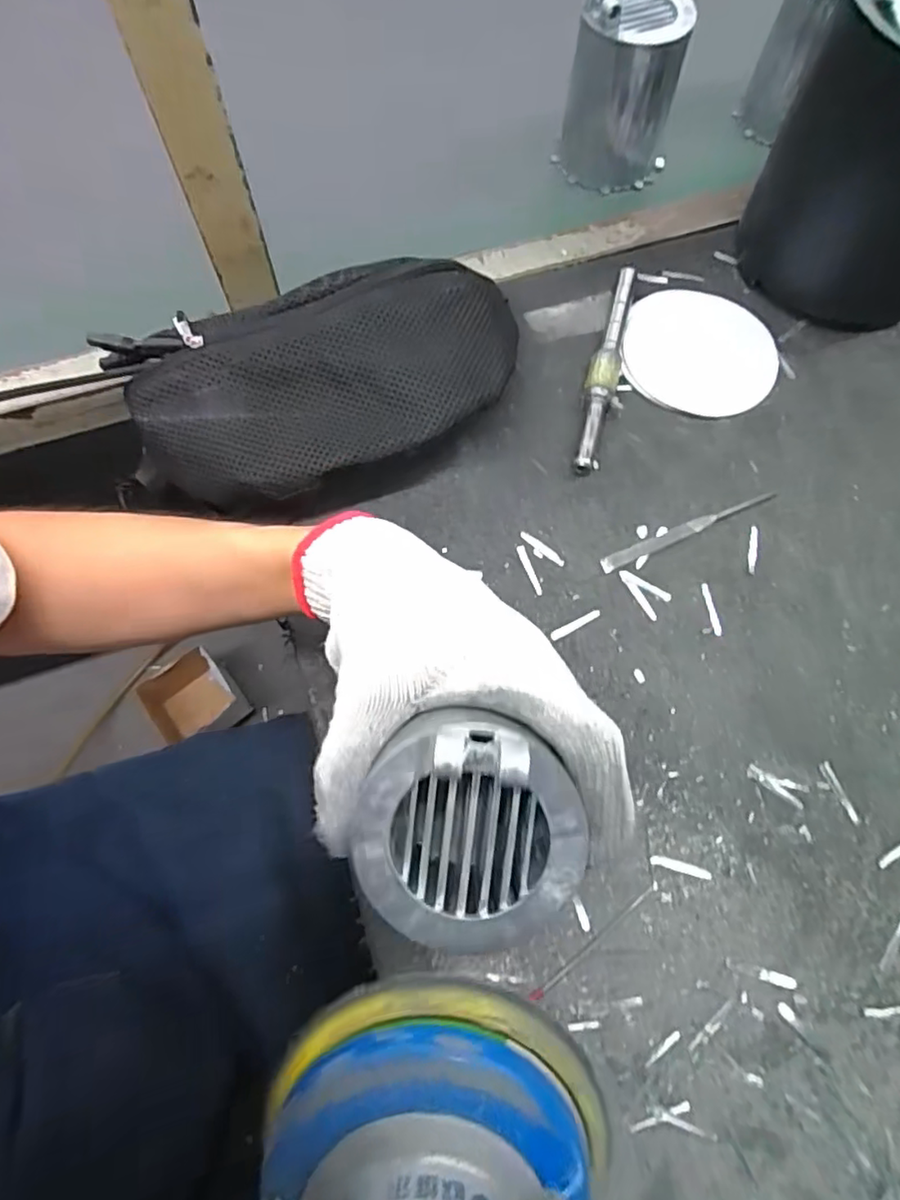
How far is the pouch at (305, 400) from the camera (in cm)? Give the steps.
Edge pixels: (137, 433), (517, 332)
Physical size ≈ 25.5 cm
Apparent size = sqrt((517 - 137)^2 + (433 - 332)^2) = 393 px
Focal length ≈ 610 px
Distance = focal length * physical size / apparent size = 610 * 25.5 / 393 = 39.6 cm
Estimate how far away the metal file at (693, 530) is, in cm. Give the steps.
Edge pixels: (600, 568), (770, 493)
Physical size ≈ 12.7 cm
Apparent size = sqrt((770 - 600)^2 + (568 - 493)^2) = 186 px
Distance = focal length * physical size / apparent size = 610 * 12.7 / 186 = 41.7 cm
